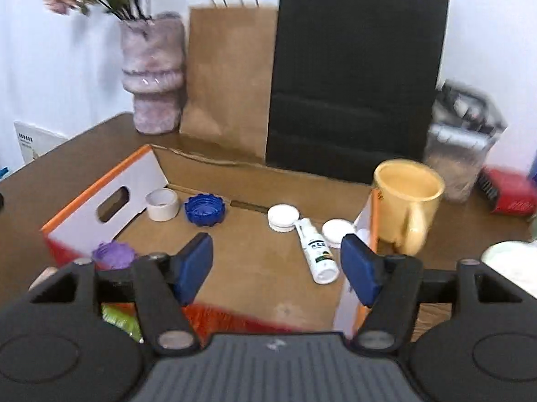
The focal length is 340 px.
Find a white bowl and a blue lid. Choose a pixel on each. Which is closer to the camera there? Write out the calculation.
White bowl: at (527, 276), depth ≈ 28.5 cm
Blue lid: at (205, 210), depth ≈ 44.0 cm
Compare the depths: 28.5 < 44.0
Closer: white bowl
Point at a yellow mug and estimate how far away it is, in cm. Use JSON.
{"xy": [408, 201], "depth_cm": 38.8}
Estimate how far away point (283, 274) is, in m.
0.375
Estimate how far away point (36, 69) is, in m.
0.929
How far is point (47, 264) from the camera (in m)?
0.345
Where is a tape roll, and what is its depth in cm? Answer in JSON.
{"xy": [161, 204], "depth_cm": 45.4}
